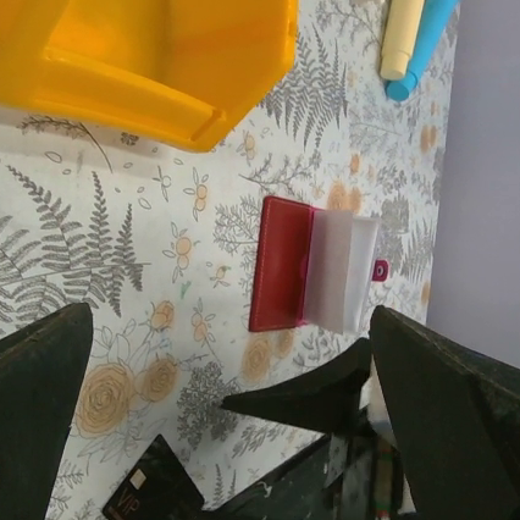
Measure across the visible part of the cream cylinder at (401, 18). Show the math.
True size ≈ 3.2 cm
Edges: (388, 15), (419, 22)
Size in the image = sqrt((419 - 388)^2 + (22 - 15)^2) = 32 px
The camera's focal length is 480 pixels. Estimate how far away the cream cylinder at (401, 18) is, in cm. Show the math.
Depth = focal length * true size / size in the image = 480 * 3.2 / 32 = 48.0 cm
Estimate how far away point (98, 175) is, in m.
0.239
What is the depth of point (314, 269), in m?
0.395
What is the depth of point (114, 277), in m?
0.254
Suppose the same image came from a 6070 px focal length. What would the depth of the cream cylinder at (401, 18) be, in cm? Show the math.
Depth = focal length * true size / size in the image = 6070 * 3.2 / 32 = 607.0 cm
